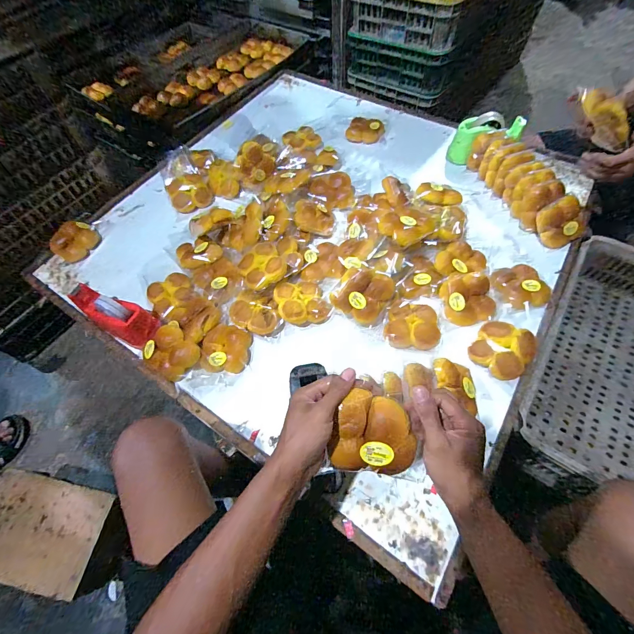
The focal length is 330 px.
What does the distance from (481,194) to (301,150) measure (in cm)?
54.0

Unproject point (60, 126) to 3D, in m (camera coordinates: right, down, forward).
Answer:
(-0.673, -0.501, 0.858)

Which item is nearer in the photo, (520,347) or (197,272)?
(520,347)

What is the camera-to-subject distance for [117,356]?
976 millimetres

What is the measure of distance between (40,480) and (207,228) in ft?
2.188

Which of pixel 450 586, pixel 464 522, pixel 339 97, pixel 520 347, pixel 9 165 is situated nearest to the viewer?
pixel 464 522

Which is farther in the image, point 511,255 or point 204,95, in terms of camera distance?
point 204,95

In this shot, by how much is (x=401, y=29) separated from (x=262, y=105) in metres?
0.531

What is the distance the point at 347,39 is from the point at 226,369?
1.306m

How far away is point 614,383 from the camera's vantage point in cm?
78.5

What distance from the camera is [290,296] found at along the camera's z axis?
0.726 meters

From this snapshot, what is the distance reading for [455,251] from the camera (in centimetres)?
75.3

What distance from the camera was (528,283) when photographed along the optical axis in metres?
0.714

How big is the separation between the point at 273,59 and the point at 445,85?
2.263ft

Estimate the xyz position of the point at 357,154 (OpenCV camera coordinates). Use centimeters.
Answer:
(12.6, -51.0, 102.5)

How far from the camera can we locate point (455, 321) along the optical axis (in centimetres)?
71.5

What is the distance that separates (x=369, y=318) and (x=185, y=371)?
0.403m

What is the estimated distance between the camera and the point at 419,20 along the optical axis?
1.058 metres

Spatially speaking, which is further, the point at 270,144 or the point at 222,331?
the point at 270,144

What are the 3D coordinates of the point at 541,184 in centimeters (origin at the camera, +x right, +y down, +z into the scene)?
(54.6, -32.3, 79.4)

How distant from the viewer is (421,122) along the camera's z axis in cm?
109.1

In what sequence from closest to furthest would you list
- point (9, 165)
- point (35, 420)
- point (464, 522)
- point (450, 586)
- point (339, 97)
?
point (464, 522) → point (450, 586) → point (9, 165) → point (35, 420) → point (339, 97)

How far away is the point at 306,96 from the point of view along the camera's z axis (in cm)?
119.9
